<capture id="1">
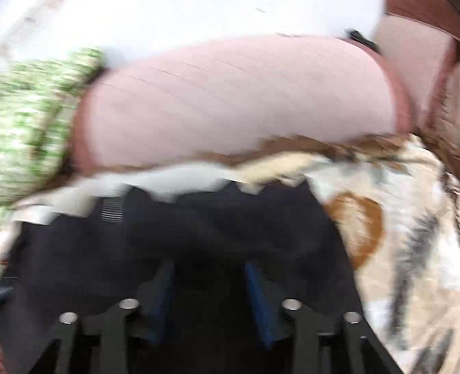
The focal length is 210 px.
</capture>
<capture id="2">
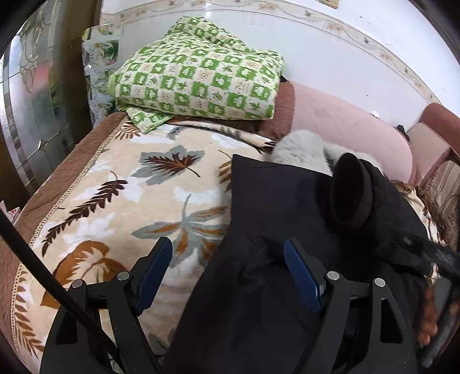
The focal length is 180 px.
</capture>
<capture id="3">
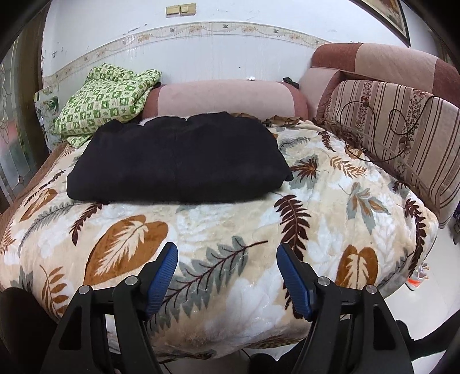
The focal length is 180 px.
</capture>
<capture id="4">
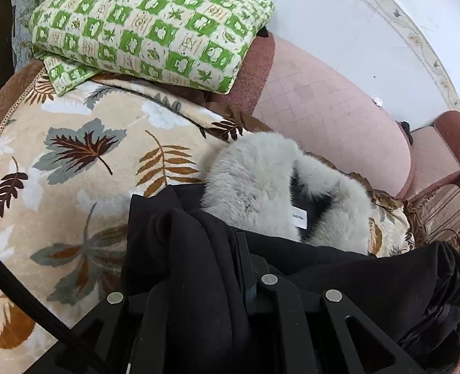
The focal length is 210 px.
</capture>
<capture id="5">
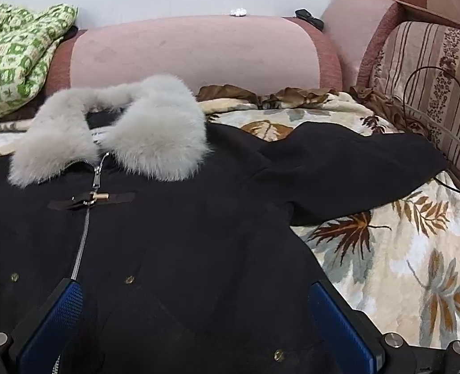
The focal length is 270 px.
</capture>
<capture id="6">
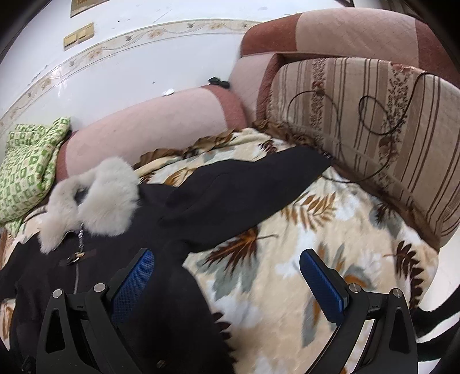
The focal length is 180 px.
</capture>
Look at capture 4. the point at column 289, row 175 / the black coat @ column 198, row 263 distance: 10.6 inches.
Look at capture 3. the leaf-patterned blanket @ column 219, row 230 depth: 10.0 inches.
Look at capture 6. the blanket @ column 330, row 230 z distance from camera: 10.8 inches.
